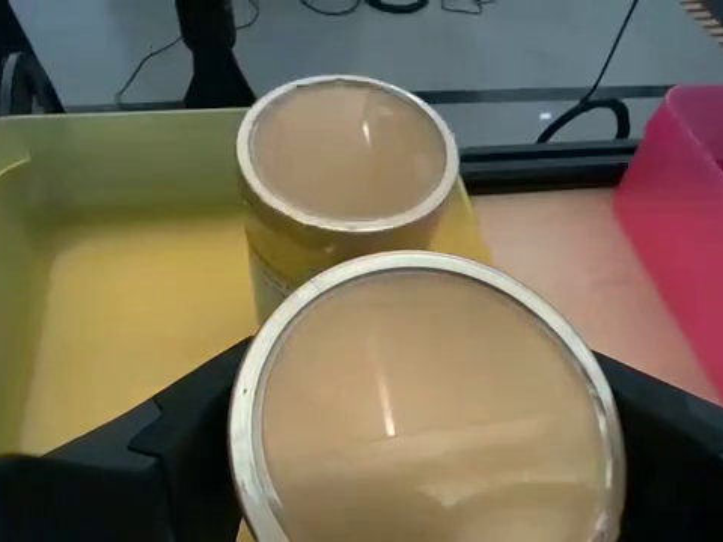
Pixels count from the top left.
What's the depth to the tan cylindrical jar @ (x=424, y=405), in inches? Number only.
3.1

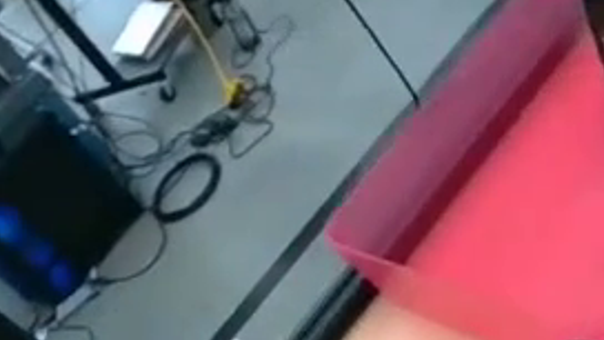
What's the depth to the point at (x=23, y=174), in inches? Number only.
90.4

